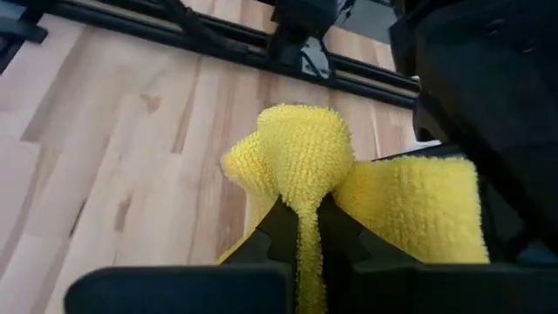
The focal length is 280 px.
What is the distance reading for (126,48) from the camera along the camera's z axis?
418 mm

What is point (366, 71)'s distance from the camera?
58.0cm

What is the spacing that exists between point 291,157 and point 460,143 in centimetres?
6.4

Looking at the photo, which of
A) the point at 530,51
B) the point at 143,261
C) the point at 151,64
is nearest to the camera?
the point at 530,51

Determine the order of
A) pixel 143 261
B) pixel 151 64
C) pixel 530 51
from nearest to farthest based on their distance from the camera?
1. pixel 530 51
2. pixel 143 261
3. pixel 151 64

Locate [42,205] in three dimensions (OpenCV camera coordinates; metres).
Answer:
(-0.247, 0.050, 0.295)

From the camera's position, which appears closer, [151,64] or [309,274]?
[309,274]

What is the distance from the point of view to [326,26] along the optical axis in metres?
0.41

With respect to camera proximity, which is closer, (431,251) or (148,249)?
(431,251)

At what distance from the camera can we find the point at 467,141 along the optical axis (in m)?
0.10

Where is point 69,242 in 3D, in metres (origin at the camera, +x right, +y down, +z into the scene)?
(-0.214, 0.087, 0.289)

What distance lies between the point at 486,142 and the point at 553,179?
18 mm

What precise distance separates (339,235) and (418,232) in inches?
1.06

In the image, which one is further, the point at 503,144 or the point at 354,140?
the point at 354,140

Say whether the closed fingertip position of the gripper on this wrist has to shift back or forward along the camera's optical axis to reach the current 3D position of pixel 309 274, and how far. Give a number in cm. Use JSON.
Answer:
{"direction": "back", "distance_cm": 3.1}

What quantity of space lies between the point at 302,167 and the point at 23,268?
32.2 cm

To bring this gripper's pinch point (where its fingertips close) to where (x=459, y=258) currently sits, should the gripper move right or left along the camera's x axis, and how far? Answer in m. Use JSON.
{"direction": "right", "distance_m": 0.039}

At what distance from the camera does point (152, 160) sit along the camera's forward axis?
35.7 centimetres

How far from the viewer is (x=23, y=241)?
27.7 centimetres

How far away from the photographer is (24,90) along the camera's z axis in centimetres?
34.1

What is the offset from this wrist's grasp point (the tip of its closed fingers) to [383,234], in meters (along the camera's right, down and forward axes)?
(0.022, 0.005, -0.023)

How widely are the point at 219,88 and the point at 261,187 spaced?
1.211 ft

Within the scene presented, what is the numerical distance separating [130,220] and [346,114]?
1.264 feet

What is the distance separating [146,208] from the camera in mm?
329

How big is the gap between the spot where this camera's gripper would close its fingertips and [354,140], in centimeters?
40.8

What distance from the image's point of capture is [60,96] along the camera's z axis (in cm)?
35.3

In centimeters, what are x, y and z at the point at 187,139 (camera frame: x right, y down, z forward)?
(-12.1, -2.5, 38.6)
